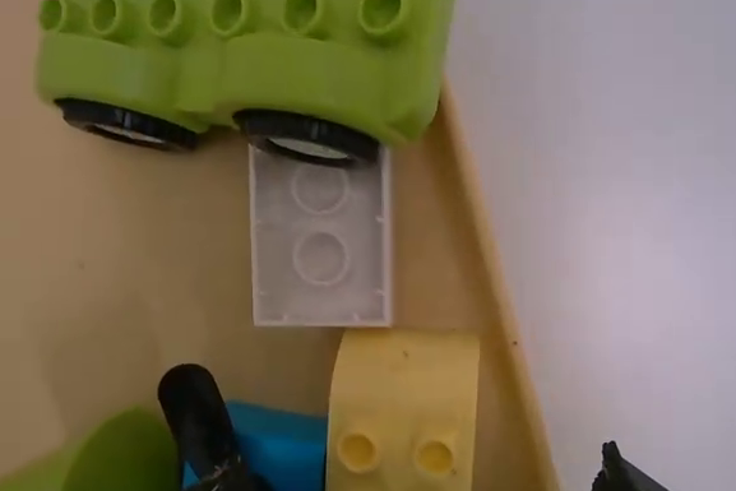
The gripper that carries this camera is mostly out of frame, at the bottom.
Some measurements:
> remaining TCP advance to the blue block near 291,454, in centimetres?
0.7 centimetres
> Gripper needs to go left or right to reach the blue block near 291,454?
left
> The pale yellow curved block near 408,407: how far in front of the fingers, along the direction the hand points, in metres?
0.015 metres
